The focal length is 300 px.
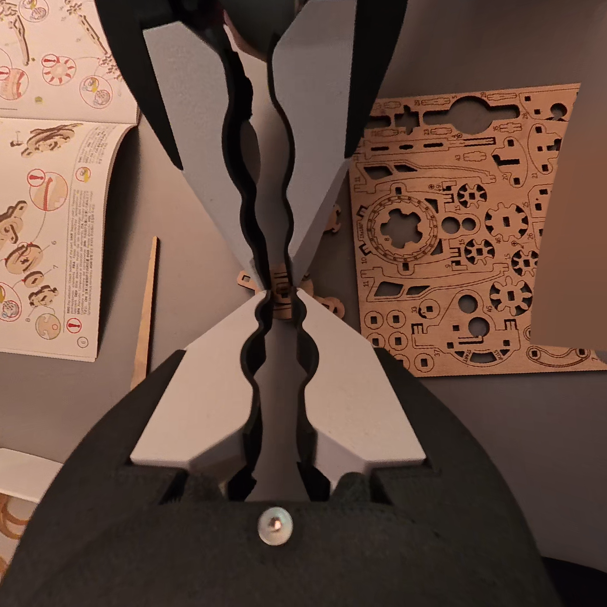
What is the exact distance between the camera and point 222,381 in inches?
3.19

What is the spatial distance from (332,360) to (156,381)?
51 mm

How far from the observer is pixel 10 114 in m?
0.19

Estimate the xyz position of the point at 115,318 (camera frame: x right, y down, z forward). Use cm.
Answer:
(-11.0, 0.9, 16.5)

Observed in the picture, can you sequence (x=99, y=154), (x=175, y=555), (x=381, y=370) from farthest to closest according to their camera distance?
1. (x=99, y=154)
2. (x=381, y=370)
3. (x=175, y=555)

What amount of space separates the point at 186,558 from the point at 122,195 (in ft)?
0.64

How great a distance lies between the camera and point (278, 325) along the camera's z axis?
0.17 metres

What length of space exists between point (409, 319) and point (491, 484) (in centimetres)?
11.2

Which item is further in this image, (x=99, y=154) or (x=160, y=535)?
(x=99, y=154)

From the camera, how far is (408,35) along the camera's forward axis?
201mm

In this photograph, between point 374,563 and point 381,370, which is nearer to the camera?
point 374,563

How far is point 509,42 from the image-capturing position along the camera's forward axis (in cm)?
20.1

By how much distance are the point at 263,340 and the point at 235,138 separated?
0.263 ft

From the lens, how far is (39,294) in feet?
0.53

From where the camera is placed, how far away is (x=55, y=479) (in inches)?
2.19

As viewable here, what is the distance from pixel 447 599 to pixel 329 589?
17mm

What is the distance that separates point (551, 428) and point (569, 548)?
0.06 meters

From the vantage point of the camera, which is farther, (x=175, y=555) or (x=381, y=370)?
(x=381, y=370)

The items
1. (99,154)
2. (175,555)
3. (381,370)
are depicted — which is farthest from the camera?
(99,154)

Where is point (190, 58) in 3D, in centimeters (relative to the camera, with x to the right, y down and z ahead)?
(-3.7, -7.8, 9.8)

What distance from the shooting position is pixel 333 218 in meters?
0.18

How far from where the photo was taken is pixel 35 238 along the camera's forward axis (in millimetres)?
160

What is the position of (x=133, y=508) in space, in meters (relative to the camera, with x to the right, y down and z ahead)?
(-0.032, 0.039, 0.052)
